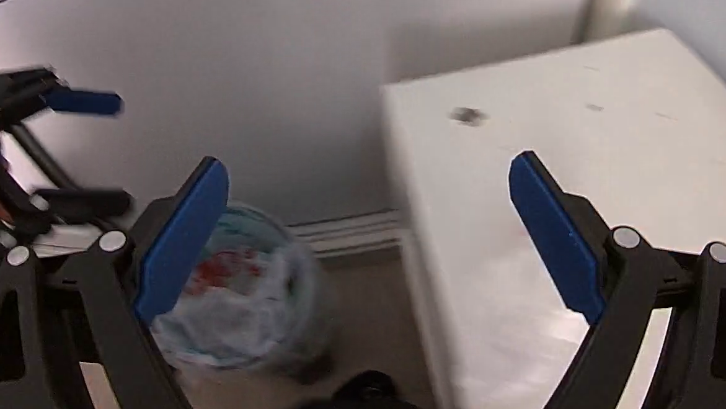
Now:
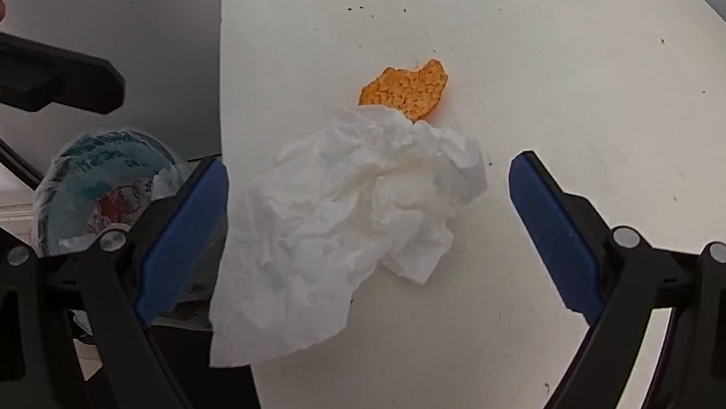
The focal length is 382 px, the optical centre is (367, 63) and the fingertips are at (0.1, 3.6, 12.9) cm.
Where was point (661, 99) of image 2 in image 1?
[717, 210]
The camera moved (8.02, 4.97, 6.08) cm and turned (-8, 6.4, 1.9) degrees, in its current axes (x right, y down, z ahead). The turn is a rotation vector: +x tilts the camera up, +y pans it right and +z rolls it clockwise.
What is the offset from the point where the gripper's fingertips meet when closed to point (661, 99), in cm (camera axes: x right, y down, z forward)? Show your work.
In image 1: (717, 210)
Lens distortion: too large to triangulate
Depth by eye ≈ 17.5 cm
Right of the camera ≈ 17.3 cm
Down from the camera ≈ 2.1 cm
From the fingertips = (right, down, depth) - fingertips = (17.3, 2.1, 17.5) - (0.1, 3.6, 12.9) = (17.2, -1.5, 4.6) cm
Between the fingers? no
